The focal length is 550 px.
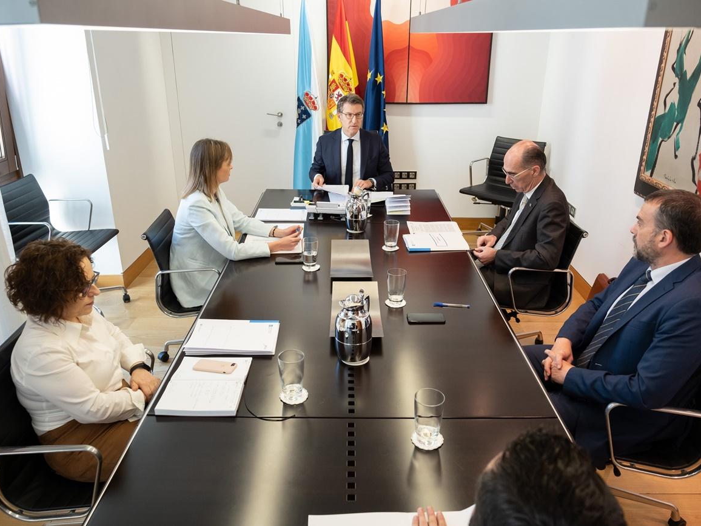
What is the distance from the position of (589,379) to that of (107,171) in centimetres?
356

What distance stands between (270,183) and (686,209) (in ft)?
14.0

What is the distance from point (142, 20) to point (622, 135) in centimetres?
365

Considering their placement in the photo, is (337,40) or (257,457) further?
(337,40)

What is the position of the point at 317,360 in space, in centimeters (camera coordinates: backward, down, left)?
(-183, 32, 11)

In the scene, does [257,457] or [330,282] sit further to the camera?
[330,282]

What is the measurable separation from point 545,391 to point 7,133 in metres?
3.92

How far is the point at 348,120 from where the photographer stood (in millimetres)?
3855

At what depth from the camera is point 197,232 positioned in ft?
9.68

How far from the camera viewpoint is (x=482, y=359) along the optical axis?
1856 mm

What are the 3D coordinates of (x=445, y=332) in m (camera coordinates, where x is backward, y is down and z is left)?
(-2.03, 0.26, -0.35)

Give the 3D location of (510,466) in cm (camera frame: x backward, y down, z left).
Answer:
(-78, 29, -23)

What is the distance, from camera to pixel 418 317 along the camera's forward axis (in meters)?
2.10

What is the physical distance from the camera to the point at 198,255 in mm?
3029

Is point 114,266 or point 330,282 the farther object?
point 114,266

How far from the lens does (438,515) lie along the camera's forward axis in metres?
1.19

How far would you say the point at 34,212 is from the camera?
3736 millimetres

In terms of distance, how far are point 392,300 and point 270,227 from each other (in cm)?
113

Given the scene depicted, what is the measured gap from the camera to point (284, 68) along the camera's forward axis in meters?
5.22

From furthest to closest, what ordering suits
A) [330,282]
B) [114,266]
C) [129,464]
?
1. [114,266]
2. [330,282]
3. [129,464]

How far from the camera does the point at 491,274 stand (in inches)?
128

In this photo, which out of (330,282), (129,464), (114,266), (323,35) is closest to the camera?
(129,464)

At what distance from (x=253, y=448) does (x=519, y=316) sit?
2.91 m
